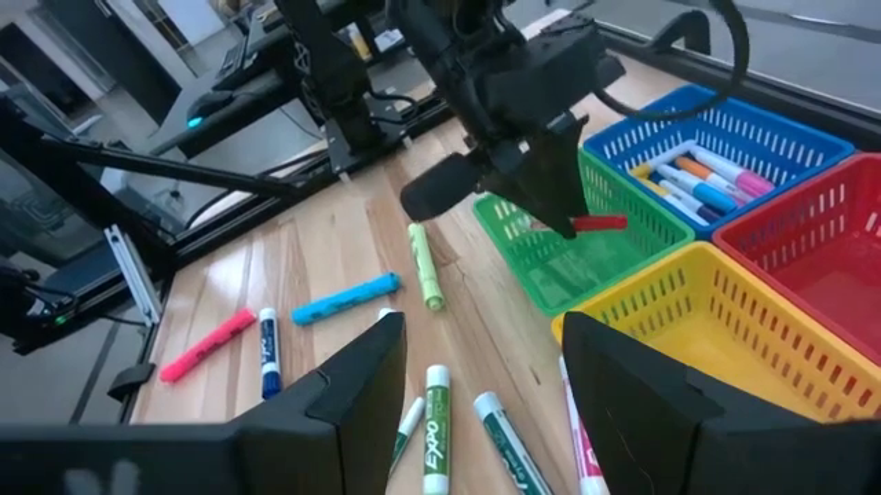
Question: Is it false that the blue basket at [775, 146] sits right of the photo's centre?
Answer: No.

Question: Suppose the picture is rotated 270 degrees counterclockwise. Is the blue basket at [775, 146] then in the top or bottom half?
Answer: Bottom.

